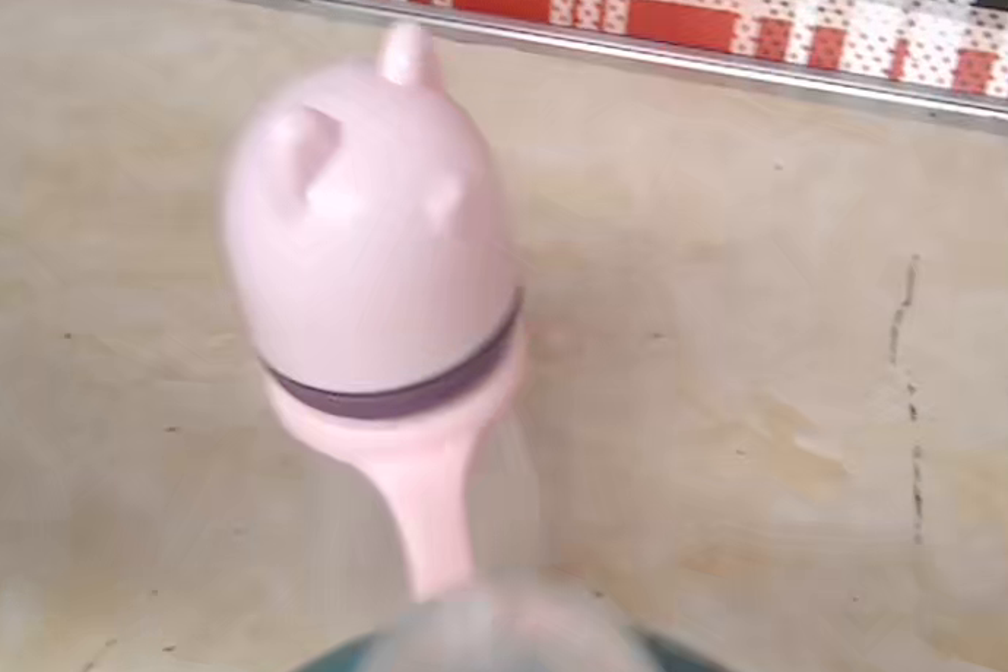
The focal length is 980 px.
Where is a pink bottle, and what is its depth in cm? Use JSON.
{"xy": [368, 222], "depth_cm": 20.6}
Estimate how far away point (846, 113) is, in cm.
50.6
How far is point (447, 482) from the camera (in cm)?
24.1
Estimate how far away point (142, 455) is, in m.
0.396
